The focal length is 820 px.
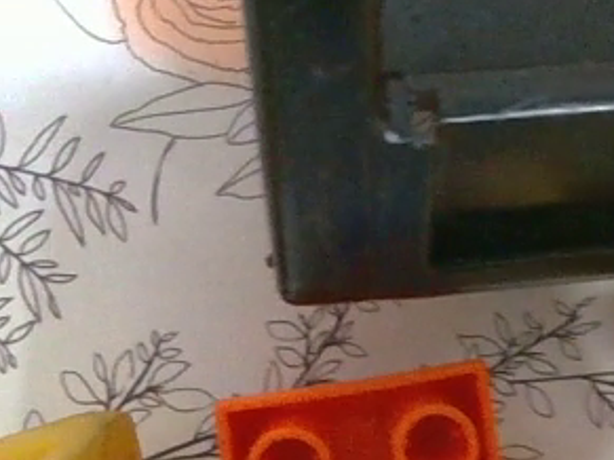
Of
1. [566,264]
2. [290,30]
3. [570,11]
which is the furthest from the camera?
[570,11]

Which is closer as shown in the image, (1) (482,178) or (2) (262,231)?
(1) (482,178)

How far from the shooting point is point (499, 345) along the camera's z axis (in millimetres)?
115

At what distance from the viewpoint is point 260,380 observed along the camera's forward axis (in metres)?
0.115

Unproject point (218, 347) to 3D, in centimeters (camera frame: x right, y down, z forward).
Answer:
(-1.2, 1.6, 11.5)

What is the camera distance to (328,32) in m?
0.062

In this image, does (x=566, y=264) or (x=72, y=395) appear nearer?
(x=566, y=264)

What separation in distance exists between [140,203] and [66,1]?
0.031m

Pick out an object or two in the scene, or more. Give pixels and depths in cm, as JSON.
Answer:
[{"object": "black rectangular plastic bin", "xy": [323, 60], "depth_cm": 6.4}]

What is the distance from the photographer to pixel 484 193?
7.5 centimetres

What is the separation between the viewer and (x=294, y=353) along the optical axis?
115 mm

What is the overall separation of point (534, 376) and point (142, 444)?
54 millimetres

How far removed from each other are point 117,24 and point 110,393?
0.051 m

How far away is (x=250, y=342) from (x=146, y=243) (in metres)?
0.020

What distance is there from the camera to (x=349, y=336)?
0.378 ft

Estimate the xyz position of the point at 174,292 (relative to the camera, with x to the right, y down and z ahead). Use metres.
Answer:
(-0.018, 0.008, 0.116)

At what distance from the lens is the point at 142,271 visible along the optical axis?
4.57 inches

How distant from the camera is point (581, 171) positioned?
7.4 centimetres
